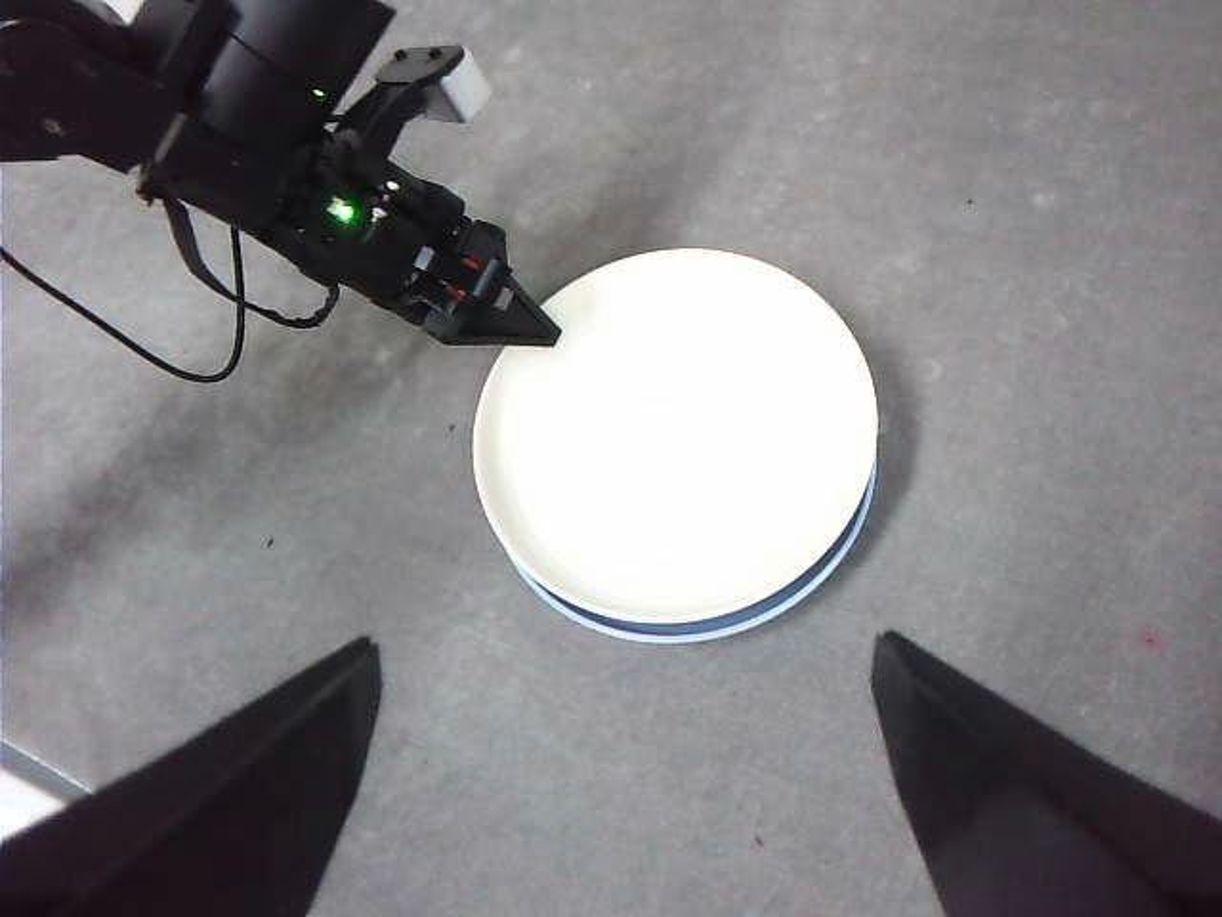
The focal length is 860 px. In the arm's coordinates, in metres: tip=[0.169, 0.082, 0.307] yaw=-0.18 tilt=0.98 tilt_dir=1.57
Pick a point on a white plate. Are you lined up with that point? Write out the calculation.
White plate: pixel (676, 457)
Where the gripper would land, going straight down: (796, 907)
Gap right in the image ≈ -0.037 m
Gap up in the image ≈ 0.203 m
Image right, in the arm's axes = (cos(yaw), sin(yaw)) = (cos(-0.18), sin(-0.18)) = (0.984, -0.179)
Image up, in the arm's axes = (-sin(yaw), cos(yaw)) = (0.179, 0.984)
Move = gap right * image right + gap up * image up = -0.037 * (0.984, -0.179) + 0.203 * (0.179, 0.984) = (0.000, 0.206) m
Goal = tip + move = (0.169, 0.082) + (0.000, 0.206) = (0.169, 0.288) m
Length of the move = sqrt(0.000^2 + 0.206^2) = 0.206 m
Lined up (within 0.02 m)? 0.206 >= 0.02, so no
